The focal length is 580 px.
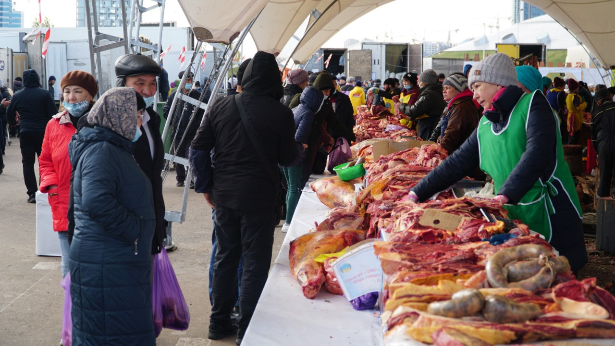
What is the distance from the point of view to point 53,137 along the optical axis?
389cm

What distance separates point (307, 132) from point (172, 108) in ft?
4.88

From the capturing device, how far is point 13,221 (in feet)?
24.5

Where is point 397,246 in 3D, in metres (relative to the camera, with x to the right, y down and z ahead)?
(0.40, 0.33, 2.55)

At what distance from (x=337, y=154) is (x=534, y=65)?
296 cm

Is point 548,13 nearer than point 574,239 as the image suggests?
No

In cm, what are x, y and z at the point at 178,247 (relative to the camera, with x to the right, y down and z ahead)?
(-143, 83, 639)

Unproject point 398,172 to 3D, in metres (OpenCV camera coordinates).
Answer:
(0.70, 0.00, 4.47)

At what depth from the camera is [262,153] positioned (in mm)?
3670

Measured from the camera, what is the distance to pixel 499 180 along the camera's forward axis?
316cm

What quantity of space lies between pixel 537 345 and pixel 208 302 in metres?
3.40

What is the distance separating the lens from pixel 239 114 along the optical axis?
367cm

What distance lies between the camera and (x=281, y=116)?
12.2 feet

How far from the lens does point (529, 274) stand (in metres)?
2.07

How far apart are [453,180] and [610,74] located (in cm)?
1104

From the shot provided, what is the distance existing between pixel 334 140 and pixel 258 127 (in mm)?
3956

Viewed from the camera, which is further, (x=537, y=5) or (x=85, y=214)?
(x=537, y=5)

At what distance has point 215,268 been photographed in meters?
3.87

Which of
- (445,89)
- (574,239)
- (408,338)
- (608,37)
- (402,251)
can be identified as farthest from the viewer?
(608,37)

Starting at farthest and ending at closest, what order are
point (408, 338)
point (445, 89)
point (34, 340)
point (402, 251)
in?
1. point (445, 89)
2. point (34, 340)
3. point (402, 251)
4. point (408, 338)

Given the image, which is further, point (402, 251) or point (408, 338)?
point (402, 251)

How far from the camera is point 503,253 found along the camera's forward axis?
218 centimetres

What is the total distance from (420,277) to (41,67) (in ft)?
69.7
